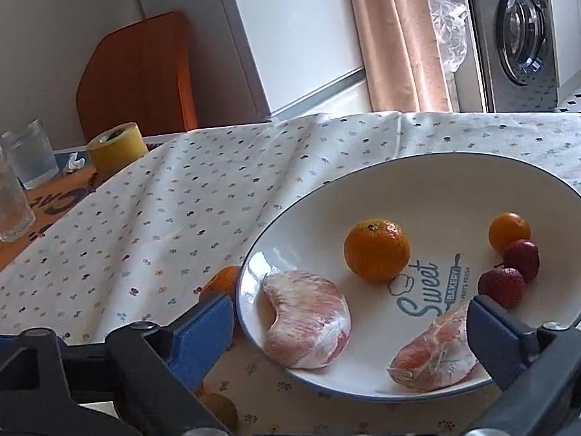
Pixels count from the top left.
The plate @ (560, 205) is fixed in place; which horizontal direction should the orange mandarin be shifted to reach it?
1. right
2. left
1
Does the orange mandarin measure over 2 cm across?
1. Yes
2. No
1
